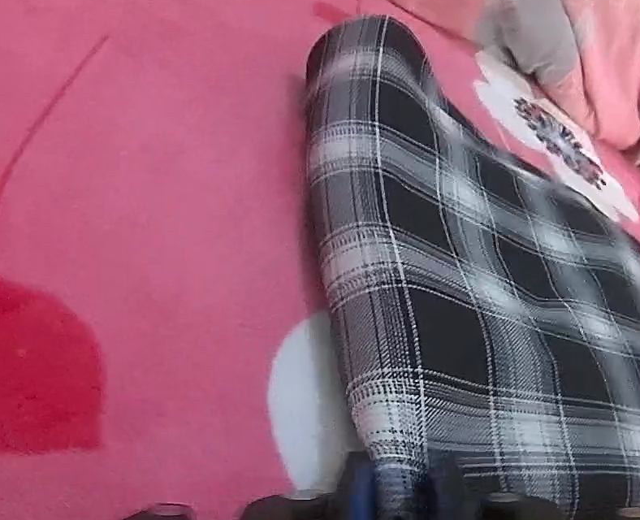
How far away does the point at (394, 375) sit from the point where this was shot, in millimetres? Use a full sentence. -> The distance from the camera to the point at (394, 375) is 175 mm.
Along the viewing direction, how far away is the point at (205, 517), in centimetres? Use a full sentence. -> The distance from the camera to the point at (205, 517) is 13.8 cm.
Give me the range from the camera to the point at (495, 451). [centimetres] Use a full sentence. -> From the viewpoint of this photo, the point at (495, 451) is 17.0 cm away.
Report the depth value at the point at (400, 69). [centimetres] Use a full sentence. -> In camera coordinates, the point at (400, 69) has a depth of 28.3 cm.
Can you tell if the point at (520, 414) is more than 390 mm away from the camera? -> no
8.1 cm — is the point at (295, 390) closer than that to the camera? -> no
